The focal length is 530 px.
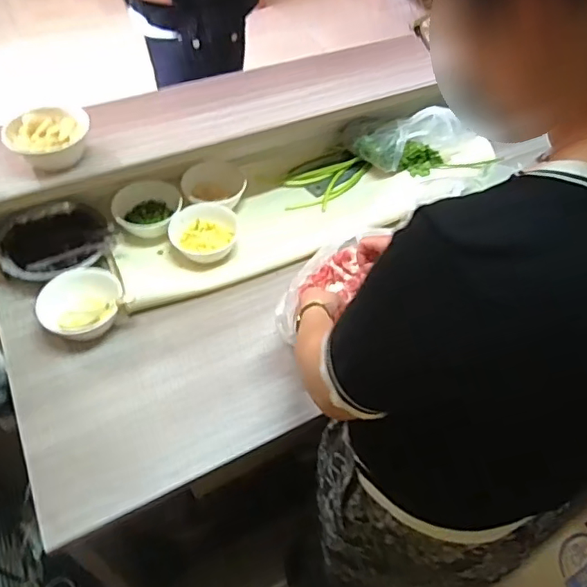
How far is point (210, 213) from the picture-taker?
991mm

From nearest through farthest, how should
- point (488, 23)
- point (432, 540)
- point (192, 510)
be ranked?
point (488, 23), point (432, 540), point (192, 510)

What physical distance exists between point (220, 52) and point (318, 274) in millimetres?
752

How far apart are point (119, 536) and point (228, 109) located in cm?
82.5

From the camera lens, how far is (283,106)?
1.008 meters

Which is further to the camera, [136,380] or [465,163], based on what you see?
[465,163]

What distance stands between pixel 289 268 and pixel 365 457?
1.470 ft

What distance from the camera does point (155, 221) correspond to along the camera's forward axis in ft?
3.352

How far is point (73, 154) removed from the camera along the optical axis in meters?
0.892

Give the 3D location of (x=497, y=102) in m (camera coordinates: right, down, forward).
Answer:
(0.156, -0.147, 0.385)

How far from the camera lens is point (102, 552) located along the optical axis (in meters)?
1.039

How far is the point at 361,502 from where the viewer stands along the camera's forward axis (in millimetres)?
625

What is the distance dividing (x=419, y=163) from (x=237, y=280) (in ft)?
1.471

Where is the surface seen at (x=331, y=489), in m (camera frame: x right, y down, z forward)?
(0.051, 0.249, 0.702)

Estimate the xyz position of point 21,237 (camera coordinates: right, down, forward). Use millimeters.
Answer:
(-480, -104, 986)

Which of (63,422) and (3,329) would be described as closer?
(63,422)

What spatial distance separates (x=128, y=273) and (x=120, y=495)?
364 mm

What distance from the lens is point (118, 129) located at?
909mm

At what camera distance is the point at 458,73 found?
40.3cm

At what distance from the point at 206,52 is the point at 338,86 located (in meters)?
0.482

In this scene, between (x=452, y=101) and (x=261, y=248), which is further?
(x=261, y=248)

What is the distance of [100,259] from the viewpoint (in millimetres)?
953

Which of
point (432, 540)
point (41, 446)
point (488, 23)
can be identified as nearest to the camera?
point (488, 23)
